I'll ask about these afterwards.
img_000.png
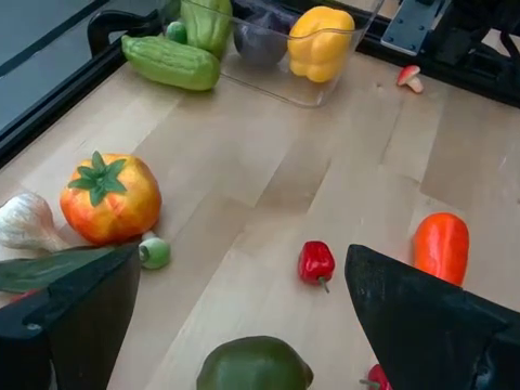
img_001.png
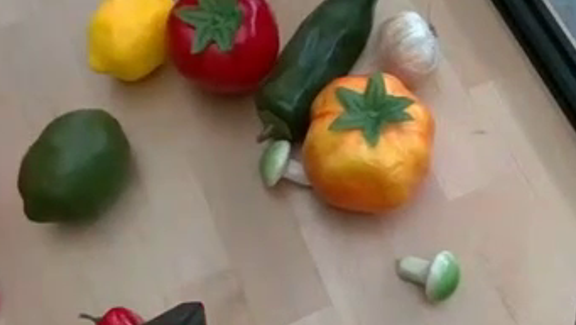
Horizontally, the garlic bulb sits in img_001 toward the right.
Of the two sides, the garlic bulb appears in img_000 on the left.
